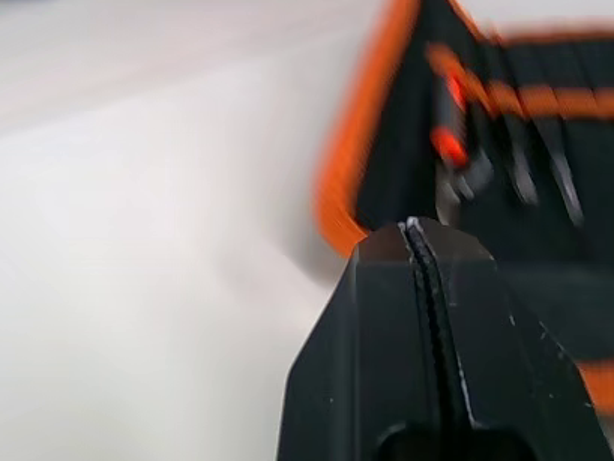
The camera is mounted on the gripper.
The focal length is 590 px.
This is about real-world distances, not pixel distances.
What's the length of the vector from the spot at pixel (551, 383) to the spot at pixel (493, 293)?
12 millimetres

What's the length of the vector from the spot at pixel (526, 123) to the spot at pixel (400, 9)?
63 millimetres

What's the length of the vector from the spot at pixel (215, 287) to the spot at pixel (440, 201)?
69 millimetres

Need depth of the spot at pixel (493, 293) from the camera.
68 millimetres

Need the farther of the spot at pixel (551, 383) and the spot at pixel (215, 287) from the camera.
The spot at pixel (215, 287)

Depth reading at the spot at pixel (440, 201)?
174 millimetres

